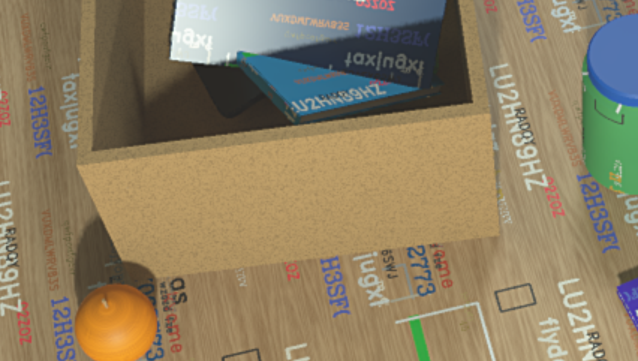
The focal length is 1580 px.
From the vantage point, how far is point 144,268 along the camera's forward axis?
1277 millimetres

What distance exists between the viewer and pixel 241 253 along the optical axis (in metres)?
1.267

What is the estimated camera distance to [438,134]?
3.753ft

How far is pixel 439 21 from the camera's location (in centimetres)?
123.9

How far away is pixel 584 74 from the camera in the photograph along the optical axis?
1198 mm

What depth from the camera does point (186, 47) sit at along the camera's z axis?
1.227m
